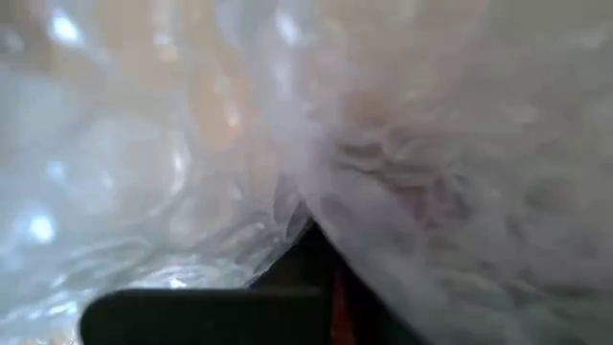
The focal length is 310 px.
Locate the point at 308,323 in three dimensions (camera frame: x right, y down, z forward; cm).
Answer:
(0.0, 1.7, 3.5)

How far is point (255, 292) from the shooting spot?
0.034m

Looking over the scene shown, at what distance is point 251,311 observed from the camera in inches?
1.35

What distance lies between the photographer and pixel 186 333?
0.115 feet

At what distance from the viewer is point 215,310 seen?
0.112ft

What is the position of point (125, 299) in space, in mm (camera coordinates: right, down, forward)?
(-20, 14, 34)

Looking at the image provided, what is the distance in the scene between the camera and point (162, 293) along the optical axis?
34mm

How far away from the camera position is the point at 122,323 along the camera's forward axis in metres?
0.035

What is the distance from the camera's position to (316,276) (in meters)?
0.063

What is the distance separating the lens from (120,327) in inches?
1.37

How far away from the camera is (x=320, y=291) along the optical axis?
35 mm

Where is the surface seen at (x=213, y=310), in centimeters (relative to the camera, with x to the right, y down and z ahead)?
(-1.0, 1.5, 3.4)
